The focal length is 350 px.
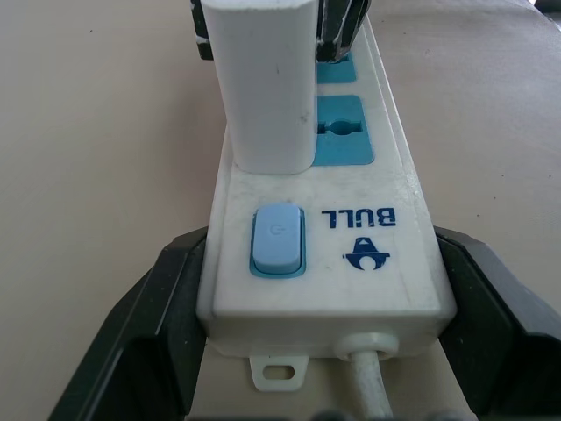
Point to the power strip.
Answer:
[351, 219]

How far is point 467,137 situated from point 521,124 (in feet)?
0.096

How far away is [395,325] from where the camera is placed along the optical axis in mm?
76

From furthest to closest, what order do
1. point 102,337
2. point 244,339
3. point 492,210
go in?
point 492,210 → point 244,339 → point 102,337

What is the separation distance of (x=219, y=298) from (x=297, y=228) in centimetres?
2.4

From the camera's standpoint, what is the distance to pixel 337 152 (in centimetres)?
10.3

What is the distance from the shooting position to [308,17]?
0.222 ft

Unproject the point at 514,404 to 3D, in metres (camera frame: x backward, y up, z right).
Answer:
(-0.064, -0.036, 0.044)

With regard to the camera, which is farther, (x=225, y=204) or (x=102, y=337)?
(x=225, y=204)

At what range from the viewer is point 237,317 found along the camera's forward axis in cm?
7.5

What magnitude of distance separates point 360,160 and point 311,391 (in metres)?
0.067

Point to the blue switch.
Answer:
(278, 241)

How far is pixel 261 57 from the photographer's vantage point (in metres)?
0.072

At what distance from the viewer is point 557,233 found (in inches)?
4.83

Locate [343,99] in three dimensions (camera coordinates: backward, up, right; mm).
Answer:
(-118, 39, 21)

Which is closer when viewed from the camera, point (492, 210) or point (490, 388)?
point (490, 388)

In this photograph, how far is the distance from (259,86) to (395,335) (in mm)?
65

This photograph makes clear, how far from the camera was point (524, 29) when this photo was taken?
21.0cm

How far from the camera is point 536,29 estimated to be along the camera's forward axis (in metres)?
0.209
